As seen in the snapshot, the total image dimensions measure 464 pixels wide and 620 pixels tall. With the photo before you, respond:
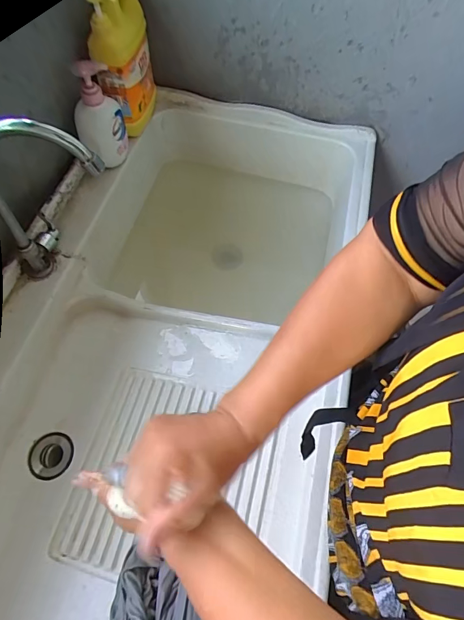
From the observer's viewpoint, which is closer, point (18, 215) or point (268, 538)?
point (268, 538)

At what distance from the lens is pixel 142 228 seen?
1.11 m

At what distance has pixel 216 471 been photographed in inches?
11.22

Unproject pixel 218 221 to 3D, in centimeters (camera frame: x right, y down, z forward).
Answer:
(-3.8, -25.3, 107.1)

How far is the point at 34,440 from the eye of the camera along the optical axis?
1.884 feet

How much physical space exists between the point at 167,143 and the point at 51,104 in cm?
31.6

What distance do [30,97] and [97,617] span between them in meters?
0.72

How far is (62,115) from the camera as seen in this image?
63.5cm

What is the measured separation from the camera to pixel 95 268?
27.60 inches

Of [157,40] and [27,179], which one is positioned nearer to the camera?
[27,179]

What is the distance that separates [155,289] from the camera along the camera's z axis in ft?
4.16

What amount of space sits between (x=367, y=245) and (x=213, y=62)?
72.4cm

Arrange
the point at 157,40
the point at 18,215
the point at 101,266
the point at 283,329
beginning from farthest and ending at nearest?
the point at 157,40 → the point at 101,266 → the point at 18,215 → the point at 283,329

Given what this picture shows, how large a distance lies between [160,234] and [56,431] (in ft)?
2.25

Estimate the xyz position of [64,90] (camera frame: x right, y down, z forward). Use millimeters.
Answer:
(-280, -366, 621)

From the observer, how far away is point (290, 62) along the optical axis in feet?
2.28

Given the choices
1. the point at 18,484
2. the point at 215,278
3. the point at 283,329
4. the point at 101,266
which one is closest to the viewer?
the point at 283,329

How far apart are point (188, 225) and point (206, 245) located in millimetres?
87

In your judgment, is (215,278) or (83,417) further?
(215,278)

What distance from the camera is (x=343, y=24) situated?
607 mm

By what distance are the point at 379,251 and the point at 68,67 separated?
59.7cm

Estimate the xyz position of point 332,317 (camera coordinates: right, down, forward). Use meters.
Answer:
(0.085, 0.006, 0.314)

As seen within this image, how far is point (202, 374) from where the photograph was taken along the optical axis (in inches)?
23.66
